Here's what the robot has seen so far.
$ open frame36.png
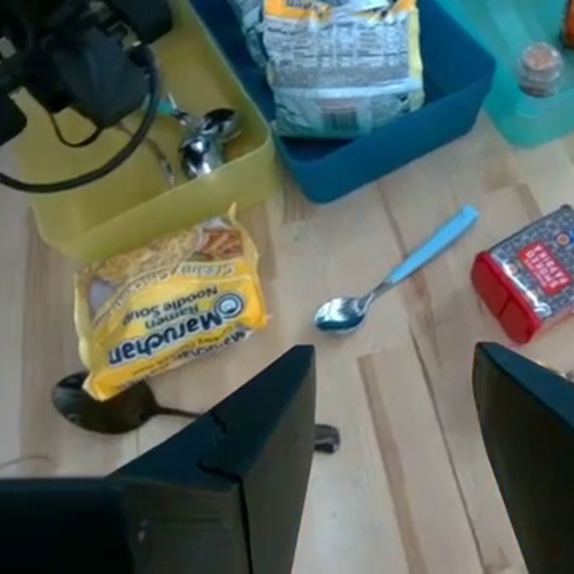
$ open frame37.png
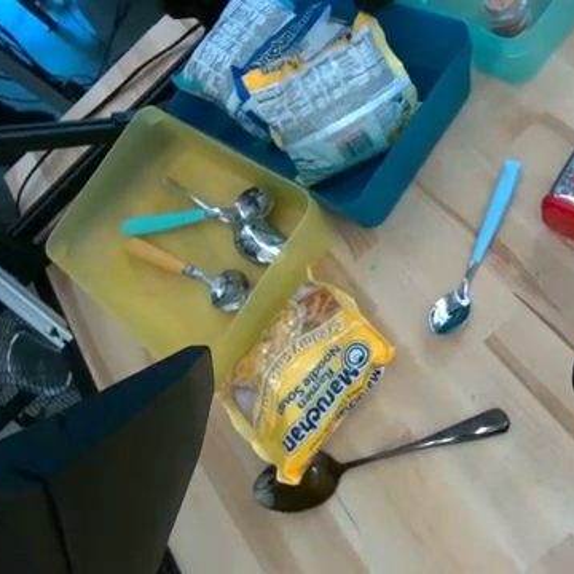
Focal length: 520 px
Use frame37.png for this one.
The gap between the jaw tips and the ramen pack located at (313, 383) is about twelve inches.
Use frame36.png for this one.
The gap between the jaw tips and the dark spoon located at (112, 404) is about twelve inches.
